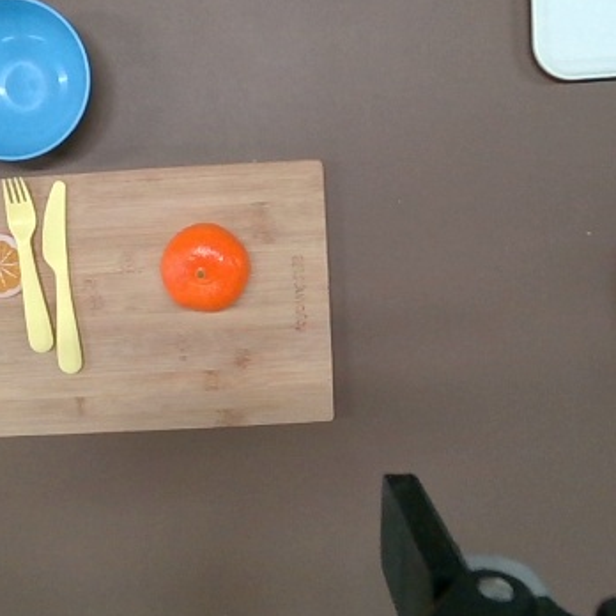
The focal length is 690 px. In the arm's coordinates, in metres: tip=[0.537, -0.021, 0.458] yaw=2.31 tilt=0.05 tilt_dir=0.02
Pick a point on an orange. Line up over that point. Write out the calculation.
Orange: pixel (206, 262)
Spot straight below the gripper: (230, 243)
Offset right in the picture ≈ -0.020 m
Offset up in the picture ≈ -0.014 m
Picture right, in the arm's axes = (cos(yaw), sin(yaw)) = (cos(2.31), sin(2.31)) = (-0.674, 0.739)
Picture up, in the arm's axes = (-sin(yaw), cos(yaw)) = (-0.739, -0.674)
Move = offset right * picture right + offset up * picture up = -0.020 * (-0.674, 0.739) + (-0.014) * (-0.739, -0.674) = (0.024, -0.005) m
Target = tip + move = (0.537, -0.021) + (0.024, -0.005) = (0.561, -0.026) m
Distance to move = sqrt(0.024^2 + (-0.005)^2) = 0.025 m
Already lined up (within 0.02 m)? 0.025 >= 0.02, so no
